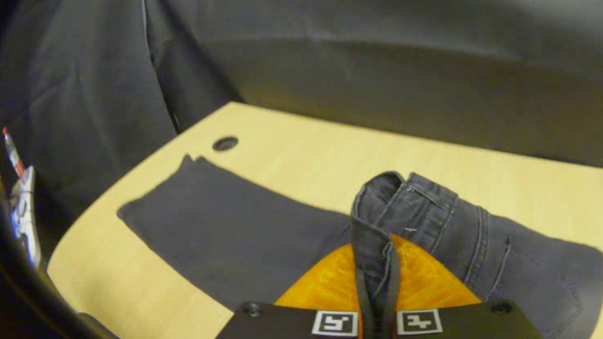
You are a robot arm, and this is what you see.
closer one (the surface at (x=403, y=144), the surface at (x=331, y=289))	surface at (x=331, y=289)
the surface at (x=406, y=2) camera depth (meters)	0.20
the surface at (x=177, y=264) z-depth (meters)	0.23
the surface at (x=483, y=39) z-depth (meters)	0.19
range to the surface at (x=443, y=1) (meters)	0.18
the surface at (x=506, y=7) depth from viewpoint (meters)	0.15
